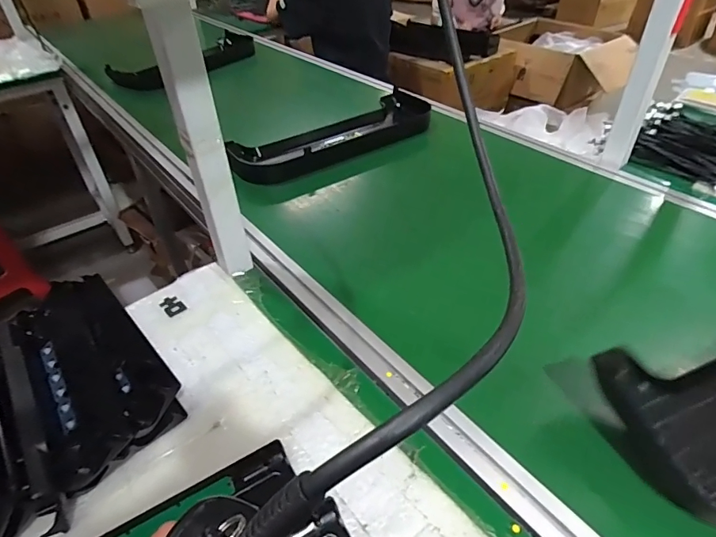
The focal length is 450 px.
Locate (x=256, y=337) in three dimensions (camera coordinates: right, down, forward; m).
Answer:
(-0.130, 0.088, 0.571)

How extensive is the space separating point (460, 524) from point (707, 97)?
48.78 inches

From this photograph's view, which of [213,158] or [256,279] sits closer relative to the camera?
[213,158]

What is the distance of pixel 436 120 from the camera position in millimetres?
1073

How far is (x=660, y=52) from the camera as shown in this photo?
2.464 ft

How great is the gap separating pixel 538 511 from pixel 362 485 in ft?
0.55

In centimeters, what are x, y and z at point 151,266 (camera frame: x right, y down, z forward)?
(-91.7, -0.9, 198.2)

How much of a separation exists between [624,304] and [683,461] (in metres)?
0.26

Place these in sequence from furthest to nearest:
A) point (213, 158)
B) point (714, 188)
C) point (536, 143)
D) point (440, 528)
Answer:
1. point (536, 143)
2. point (714, 188)
3. point (213, 158)
4. point (440, 528)

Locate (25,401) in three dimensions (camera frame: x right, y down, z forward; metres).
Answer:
(-0.325, 0.131, 0.438)

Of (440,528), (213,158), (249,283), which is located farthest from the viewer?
(249,283)

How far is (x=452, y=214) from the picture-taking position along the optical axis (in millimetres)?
858

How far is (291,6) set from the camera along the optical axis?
183.3cm

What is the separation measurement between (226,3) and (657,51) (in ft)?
6.40

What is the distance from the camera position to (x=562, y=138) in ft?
4.17

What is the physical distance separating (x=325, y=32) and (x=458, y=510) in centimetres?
187.1

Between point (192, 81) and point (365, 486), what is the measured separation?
466 millimetres

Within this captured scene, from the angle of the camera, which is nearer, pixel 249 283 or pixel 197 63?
pixel 197 63

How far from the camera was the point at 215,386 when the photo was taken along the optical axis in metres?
0.52

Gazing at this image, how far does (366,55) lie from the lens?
182.9cm

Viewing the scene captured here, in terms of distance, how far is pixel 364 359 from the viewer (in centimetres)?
55.0

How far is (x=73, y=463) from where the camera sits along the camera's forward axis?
1.344 ft

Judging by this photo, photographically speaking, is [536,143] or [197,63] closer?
[197,63]
